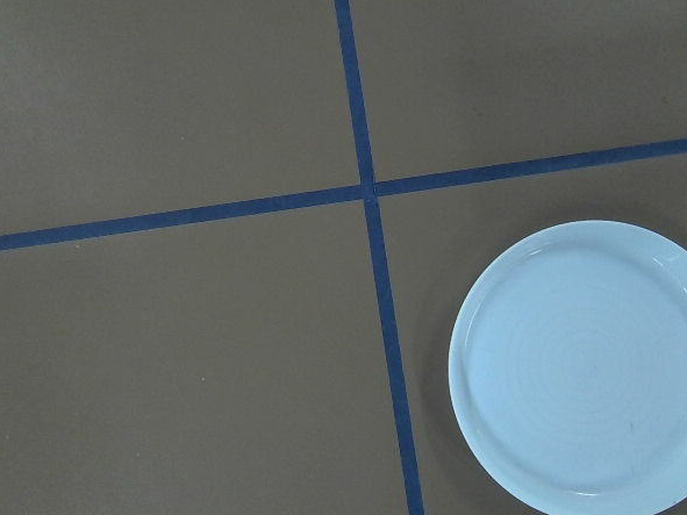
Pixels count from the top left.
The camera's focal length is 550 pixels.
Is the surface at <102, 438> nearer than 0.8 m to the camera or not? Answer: Yes.
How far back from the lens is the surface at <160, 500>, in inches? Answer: 14.0 in.
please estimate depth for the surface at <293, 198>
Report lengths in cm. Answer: 36.8 cm.
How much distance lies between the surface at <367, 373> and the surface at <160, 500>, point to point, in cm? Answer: 15.9 cm.
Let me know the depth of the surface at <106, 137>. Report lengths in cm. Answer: 37.2 cm.
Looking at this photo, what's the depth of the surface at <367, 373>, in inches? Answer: 14.2 in.
